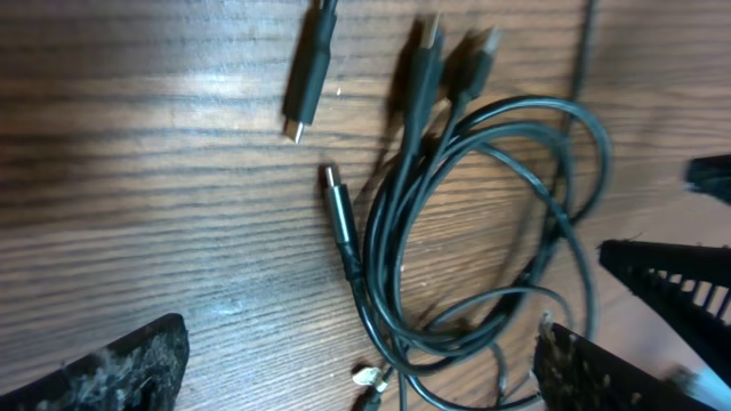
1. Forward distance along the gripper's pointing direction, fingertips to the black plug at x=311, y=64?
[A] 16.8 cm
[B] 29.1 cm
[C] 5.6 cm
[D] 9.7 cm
C
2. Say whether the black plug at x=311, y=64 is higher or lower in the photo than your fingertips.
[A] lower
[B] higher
B
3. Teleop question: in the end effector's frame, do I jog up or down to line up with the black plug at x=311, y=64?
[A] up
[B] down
A
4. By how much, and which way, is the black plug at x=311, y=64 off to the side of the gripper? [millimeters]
left: 17 mm
